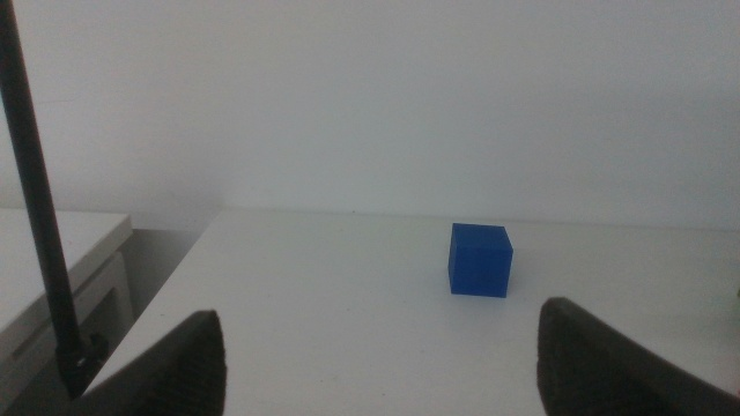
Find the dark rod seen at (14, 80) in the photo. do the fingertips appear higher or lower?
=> lower
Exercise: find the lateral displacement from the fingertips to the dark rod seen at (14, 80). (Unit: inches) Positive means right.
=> -10.3
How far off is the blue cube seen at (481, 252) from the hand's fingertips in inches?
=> 14.6
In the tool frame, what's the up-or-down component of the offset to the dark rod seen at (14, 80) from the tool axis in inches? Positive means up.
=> 0.9
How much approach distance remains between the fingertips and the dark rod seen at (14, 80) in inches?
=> 11.4
